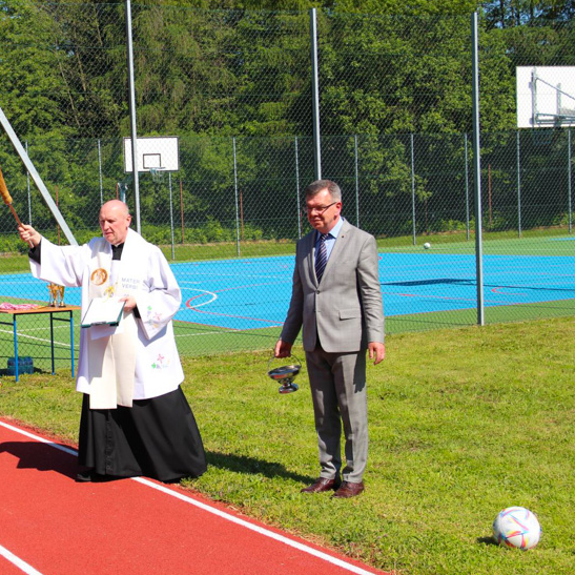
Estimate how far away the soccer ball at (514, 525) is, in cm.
499.2
